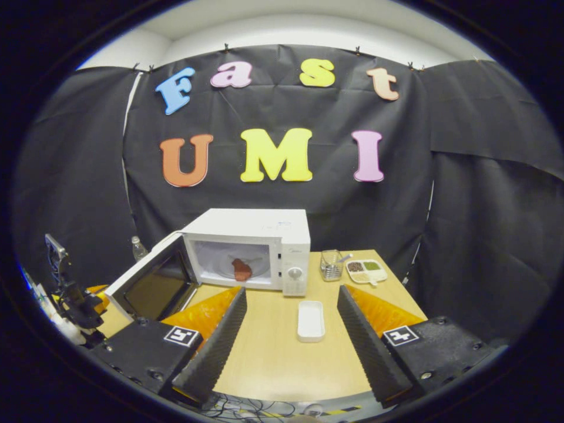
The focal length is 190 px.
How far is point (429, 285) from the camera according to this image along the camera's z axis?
2.599 ft

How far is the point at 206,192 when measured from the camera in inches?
36.63

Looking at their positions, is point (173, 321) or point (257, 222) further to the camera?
point (257, 222)

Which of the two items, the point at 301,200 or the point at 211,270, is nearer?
the point at 211,270

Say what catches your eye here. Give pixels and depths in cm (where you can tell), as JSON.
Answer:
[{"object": "light wood-grain table", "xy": [272, 352], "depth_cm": 35.3}, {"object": "microwave oven", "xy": [260, 247]}, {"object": "small tray", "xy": [311, 321], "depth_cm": 45.1}, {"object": "food", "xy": [241, 269], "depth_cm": 66.3}]

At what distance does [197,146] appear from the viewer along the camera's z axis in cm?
85.6

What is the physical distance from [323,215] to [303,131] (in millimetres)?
504

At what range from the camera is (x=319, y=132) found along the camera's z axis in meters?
0.87

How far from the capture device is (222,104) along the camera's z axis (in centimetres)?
81.5

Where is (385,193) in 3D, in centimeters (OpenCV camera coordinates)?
(55.3, -11.3, 90.4)

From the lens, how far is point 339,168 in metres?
0.90

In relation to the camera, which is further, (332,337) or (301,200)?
(301,200)

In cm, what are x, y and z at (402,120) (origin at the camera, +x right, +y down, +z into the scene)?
(67.2, -59.2, 77.8)

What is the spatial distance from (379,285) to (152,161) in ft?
4.21

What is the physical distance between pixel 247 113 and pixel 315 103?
356 mm

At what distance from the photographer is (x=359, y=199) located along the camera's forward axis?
92.4 cm

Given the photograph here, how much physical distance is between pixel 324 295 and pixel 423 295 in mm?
832

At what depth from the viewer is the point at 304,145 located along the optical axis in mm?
897
